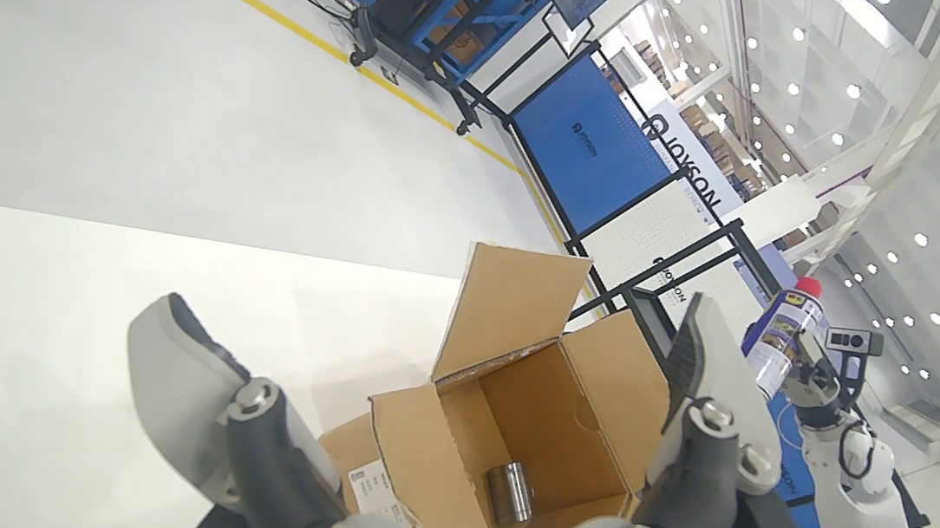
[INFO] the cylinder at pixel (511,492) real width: 2 inches
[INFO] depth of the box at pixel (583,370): 23 inches
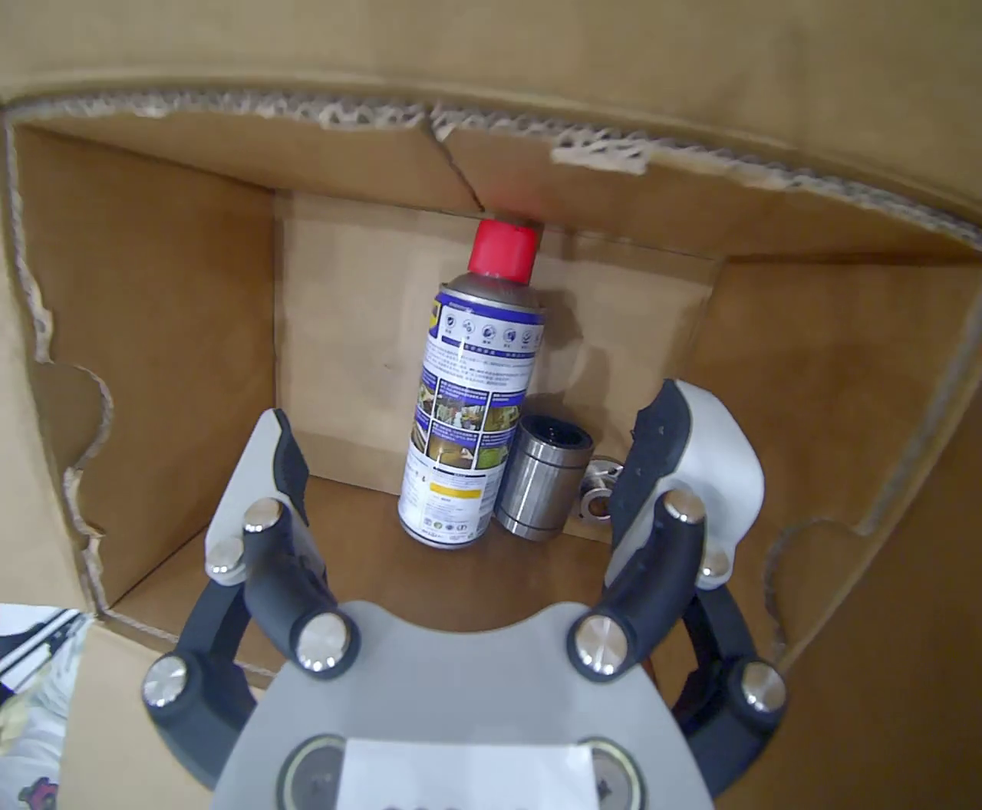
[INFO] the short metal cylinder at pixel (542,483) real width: 2 inches
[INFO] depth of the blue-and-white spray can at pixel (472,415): 8 inches
